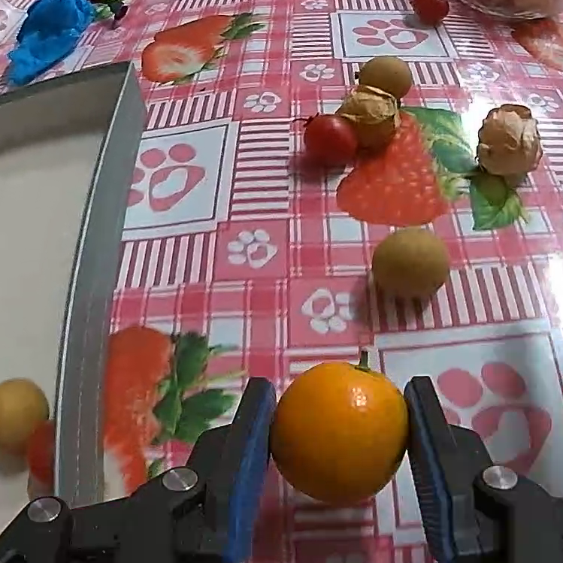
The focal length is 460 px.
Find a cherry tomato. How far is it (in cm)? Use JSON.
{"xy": [331, 137], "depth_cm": 19.1}
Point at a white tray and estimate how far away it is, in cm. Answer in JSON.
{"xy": [101, 228], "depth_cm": 16.0}
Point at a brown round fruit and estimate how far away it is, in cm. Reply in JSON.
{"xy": [13, 413], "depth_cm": 12.0}
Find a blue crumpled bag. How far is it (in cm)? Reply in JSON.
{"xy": [52, 27], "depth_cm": 28.2}
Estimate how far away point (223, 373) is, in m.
0.154
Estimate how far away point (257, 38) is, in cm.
26.6
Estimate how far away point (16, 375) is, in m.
0.149
